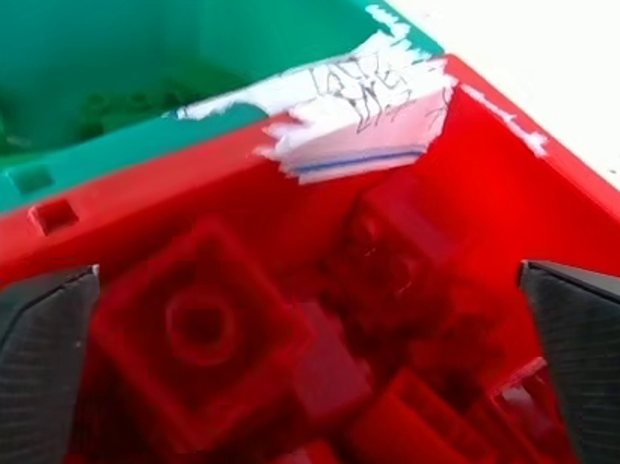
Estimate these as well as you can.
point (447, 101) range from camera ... 17.1 cm
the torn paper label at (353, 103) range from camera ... 15.2 cm
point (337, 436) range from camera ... 15.3 cm
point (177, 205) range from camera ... 12.4 cm
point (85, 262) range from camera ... 11.5 cm
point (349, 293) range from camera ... 18.2 cm
